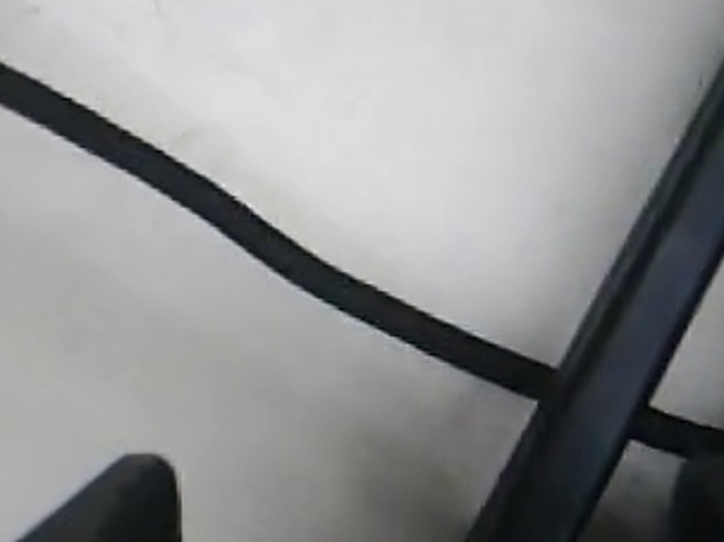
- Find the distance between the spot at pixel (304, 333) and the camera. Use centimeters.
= 22.0
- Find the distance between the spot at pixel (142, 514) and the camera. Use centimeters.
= 10.2
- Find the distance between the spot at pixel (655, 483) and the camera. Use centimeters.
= 21.9
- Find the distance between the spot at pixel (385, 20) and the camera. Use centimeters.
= 22.1
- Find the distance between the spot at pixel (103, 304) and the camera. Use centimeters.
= 22.0
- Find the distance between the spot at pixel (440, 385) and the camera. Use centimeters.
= 22.0
